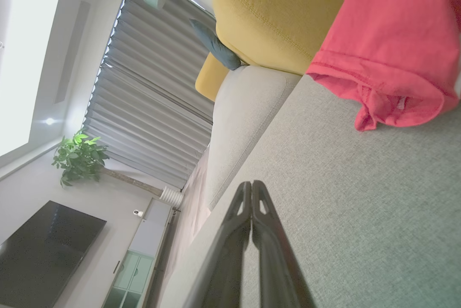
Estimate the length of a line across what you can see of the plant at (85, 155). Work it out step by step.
Real span ~ 71.7 cm
Endpoints: (53, 161), (104, 152)
Span in the image = sqrt((104 - 53)**2 + (161 - 152)**2) = 52 px
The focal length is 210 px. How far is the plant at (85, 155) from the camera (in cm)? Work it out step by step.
Distance = focal length * real span / span in the image = 210 * 71.7 / 52 = 289.6 cm
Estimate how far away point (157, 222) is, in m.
2.910
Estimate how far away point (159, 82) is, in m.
3.464
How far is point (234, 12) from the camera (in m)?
0.505
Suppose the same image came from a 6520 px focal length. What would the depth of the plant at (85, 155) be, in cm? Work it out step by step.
Distance = focal length * real span / span in the image = 6520 * 71.7 / 52 = 8990.1 cm
